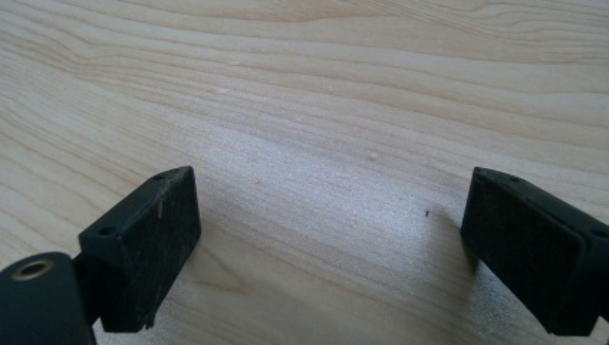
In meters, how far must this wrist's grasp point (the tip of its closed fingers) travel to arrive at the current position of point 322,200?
0.009

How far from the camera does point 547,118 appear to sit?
11.8 cm

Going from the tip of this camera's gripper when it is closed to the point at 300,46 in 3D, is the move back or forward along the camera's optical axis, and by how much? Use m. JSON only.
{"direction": "forward", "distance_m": 0.023}

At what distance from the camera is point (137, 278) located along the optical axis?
0.199ft

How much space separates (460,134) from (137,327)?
114 millimetres

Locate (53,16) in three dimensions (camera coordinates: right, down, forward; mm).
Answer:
(-117, -73, 145)

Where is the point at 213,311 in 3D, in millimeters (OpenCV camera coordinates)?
(-26, 40, 89)

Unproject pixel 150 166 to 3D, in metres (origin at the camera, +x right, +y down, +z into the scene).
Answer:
(-0.054, -0.002, 0.110)

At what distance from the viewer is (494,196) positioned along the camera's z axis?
2.98 inches

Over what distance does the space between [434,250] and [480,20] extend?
0.113 meters

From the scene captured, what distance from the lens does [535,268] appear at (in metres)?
0.064

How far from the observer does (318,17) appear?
0.144 m

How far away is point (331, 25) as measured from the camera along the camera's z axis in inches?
5.56

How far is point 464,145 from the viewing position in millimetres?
113

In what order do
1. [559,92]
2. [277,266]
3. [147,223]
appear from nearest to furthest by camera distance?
[147,223] < [277,266] < [559,92]

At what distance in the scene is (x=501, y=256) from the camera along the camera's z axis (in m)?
0.073

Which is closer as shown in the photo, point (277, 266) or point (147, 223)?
point (147, 223)

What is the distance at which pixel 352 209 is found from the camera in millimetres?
102

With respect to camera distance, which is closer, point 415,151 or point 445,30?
point 415,151

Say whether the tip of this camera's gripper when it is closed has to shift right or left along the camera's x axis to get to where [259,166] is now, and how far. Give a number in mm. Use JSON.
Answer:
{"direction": "left", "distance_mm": 24}

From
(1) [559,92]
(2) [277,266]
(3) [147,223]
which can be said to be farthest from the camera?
(1) [559,92]

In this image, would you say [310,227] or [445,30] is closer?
[310,227]

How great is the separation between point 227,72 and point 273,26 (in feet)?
0.108

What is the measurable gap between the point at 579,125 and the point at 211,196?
0.452 feet

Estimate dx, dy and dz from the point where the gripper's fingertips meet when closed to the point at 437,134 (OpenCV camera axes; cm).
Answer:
(4.0, -2.1, 0.3)

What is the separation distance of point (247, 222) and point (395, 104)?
0.235 feet

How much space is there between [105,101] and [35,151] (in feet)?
0.098
